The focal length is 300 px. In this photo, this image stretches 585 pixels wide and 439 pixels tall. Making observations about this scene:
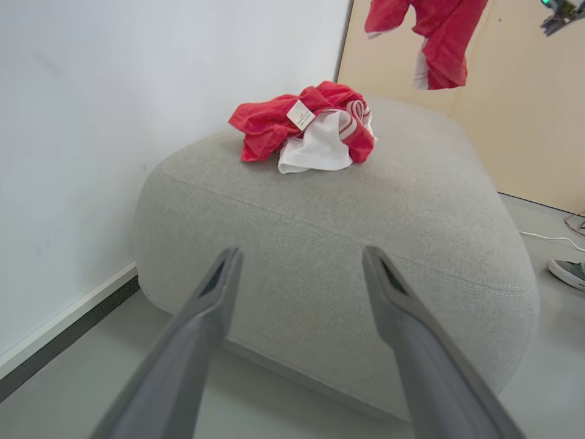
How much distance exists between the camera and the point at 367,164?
17.51 inches

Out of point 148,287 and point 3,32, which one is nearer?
point 3,32

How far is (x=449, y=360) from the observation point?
0.06 metres

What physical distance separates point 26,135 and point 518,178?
69.16 inches

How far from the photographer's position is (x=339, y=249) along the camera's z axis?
338 mm

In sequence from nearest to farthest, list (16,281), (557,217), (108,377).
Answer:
(16,281), (108,377), (557,217)

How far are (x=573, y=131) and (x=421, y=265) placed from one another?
1496 millimetres

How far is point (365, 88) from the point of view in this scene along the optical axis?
1488 mm

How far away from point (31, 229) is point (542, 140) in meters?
1.78

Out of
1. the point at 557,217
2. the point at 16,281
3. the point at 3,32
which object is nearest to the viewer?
the point at 3,32

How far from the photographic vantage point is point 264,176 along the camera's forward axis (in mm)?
395

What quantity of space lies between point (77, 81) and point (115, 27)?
0.324 ft

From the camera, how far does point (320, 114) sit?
1.302ft

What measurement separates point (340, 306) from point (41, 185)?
0.42 meters

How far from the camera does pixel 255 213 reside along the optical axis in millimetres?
364

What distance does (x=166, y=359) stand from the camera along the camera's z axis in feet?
0.21

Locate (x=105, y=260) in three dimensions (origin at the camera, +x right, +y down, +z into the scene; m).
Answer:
(-0.342, 0.074, 0.537)

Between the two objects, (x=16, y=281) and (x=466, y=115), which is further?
(x=466, y=115)

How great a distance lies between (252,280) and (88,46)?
38.2 centimetres

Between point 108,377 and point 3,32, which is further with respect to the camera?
point 108,377

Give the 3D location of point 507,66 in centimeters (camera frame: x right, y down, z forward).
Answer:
(91.4, -65.2, 124.6)

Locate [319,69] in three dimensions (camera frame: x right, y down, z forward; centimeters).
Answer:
(11.7, -64.5, 129.5)

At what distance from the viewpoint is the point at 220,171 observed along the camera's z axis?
40.0 cm
